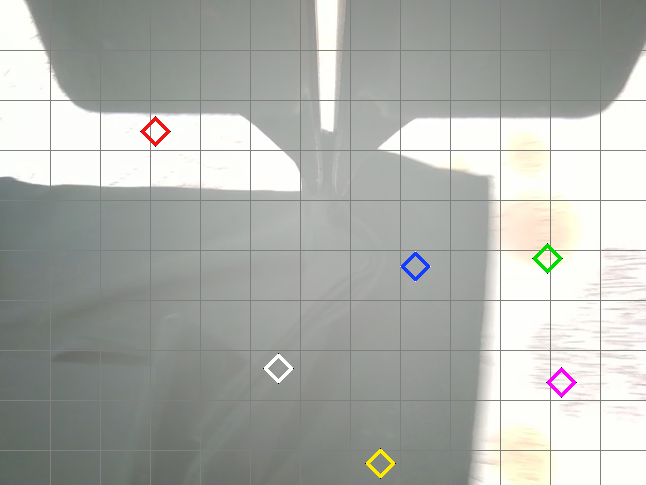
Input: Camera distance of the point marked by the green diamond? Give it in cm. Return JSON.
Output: {"answer_cm": 19.1}
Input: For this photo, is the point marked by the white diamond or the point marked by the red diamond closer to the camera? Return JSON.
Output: {"answer": "point marked by the white diamond"}
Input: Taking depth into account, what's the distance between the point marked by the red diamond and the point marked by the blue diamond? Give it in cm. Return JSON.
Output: {"answer_cm": 19.4}
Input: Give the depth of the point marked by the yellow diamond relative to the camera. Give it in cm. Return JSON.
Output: {"answer_cm": 18.0}
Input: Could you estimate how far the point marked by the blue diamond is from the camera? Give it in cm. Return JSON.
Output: {"answer_cm": 20.0}
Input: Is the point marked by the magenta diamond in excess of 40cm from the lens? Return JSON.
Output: {"answer": false}
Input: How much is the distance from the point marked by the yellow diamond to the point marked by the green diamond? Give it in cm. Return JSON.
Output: {"answer_cm": 12.5}
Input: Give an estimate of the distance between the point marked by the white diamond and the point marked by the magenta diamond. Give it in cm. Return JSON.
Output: {"answer_cm": 12.7}
